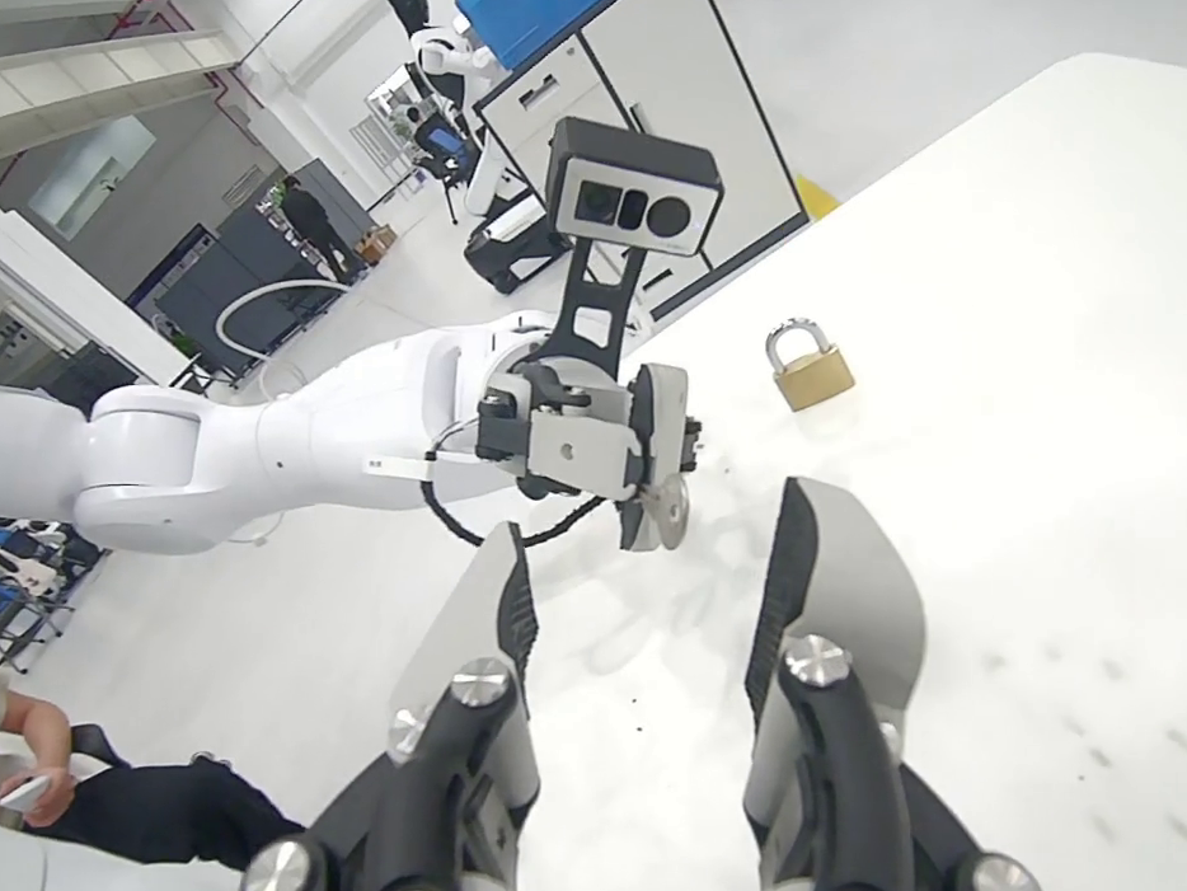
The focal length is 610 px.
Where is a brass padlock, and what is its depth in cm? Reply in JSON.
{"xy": [812, 378], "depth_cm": 37.9}
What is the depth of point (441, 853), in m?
0.064
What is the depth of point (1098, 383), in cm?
27.7
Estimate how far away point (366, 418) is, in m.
0.361
